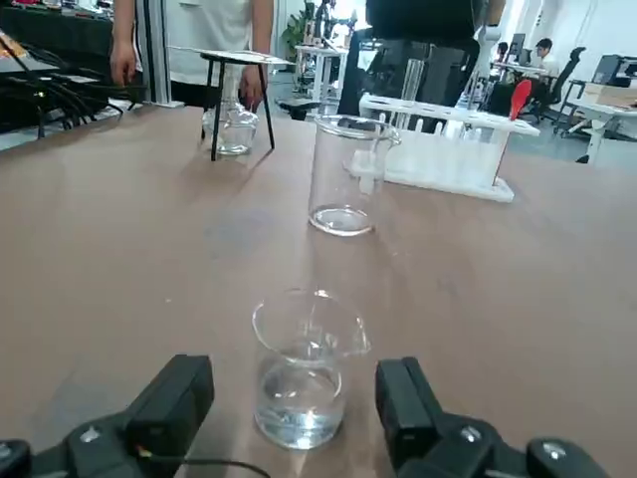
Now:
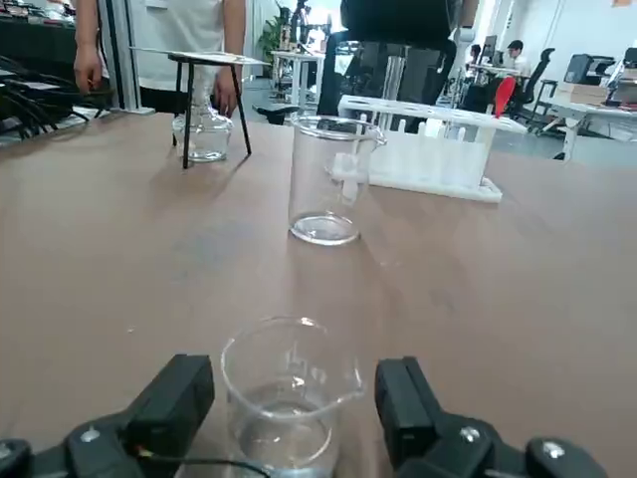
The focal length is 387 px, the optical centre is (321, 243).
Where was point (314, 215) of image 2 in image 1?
[332, 207]
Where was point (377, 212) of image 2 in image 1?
[392, 207]
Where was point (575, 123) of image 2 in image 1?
[602, 126]
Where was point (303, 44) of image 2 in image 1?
[326, 39]
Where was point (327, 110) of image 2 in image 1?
[349, 107]
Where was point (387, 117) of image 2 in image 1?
[405, 116]
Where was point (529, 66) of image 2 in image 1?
[557, 65]
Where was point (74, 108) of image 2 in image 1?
[109, 100]
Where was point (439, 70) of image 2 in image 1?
[463, 68]
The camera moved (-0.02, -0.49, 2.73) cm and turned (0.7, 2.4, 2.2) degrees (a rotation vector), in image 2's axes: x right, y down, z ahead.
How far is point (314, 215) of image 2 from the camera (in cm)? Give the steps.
Match in image 1: (332, 207)
Lens distortion: small
Without the rotation = (332, 207) rotated by (-0.7, -2.4, -2.2) degrees = (314, 212)
Shift in y = 212 - 215 = -3 px, too small to triangulate
Depth by eye ≈ 33.3 cm
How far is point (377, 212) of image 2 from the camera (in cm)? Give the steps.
Match in image 1: (392, 207)
Lens distortion: small
Without the rotation = (392, 207) rotated by (-0.7, -2.4, -2.2) degrees = (374, 210)
Shift in x = 374 - 377 = -3 px, too small to triangulate
Depth by eye ≈ 42.2 cm
